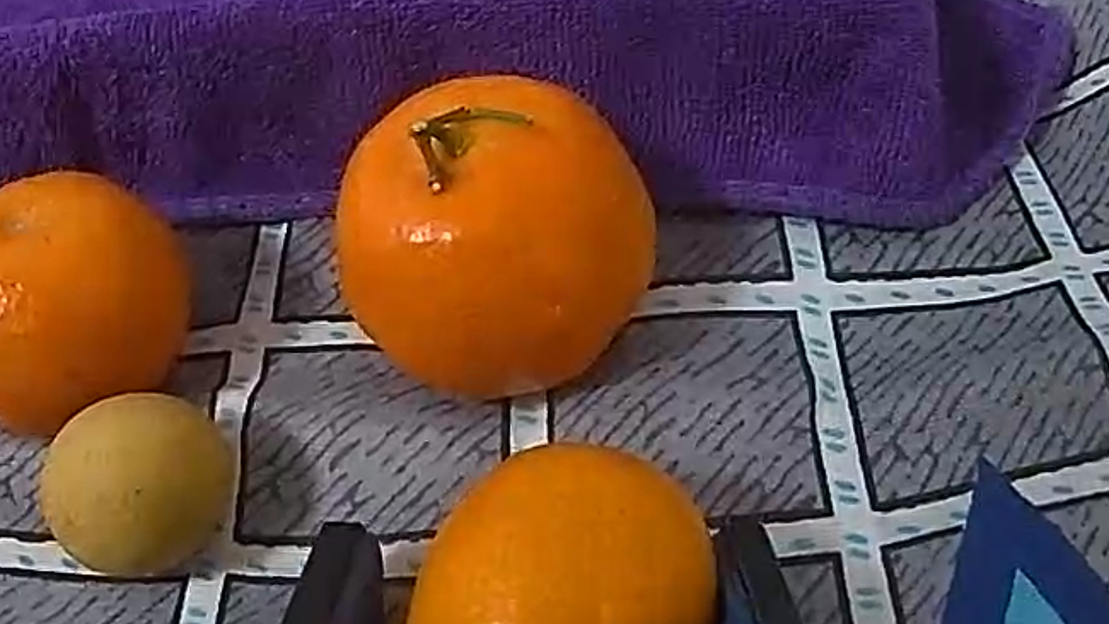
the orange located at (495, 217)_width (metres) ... 0.040
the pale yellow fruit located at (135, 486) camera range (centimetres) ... 12.0
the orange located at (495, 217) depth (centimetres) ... 12.3
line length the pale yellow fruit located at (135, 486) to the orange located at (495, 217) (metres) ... 0.055
